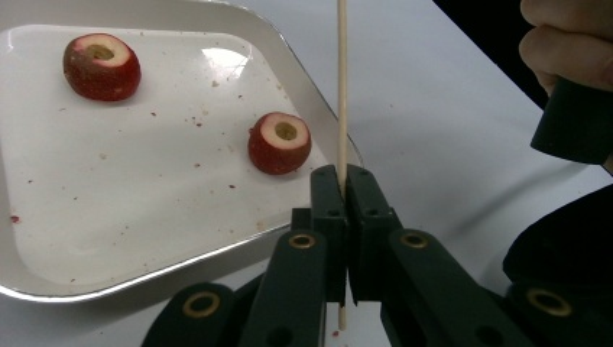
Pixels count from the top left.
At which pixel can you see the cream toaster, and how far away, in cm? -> no cream toaster in this image
Can the camera see the tray floor right now? (Y/N) -> Y
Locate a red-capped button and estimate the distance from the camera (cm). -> no red-capped button in view
Distance of pixel (380,273) from the lens (cm)? A rough figure will do. -> approximately 7cm
